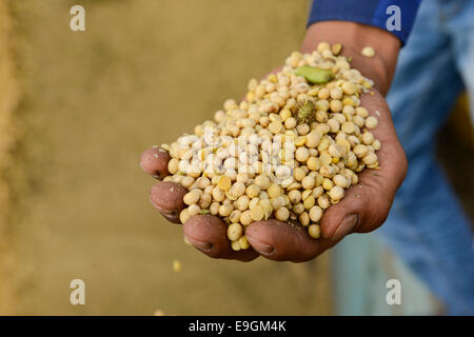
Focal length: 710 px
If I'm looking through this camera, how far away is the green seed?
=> Around 17.3 inches
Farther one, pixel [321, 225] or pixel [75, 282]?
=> Pixel [75, 282]
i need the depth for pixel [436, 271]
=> Around 25.2 inches
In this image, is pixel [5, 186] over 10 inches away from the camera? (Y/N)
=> Y
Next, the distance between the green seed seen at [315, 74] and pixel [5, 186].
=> Around 13.4 inches
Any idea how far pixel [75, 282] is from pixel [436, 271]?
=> Around 13.0 inches
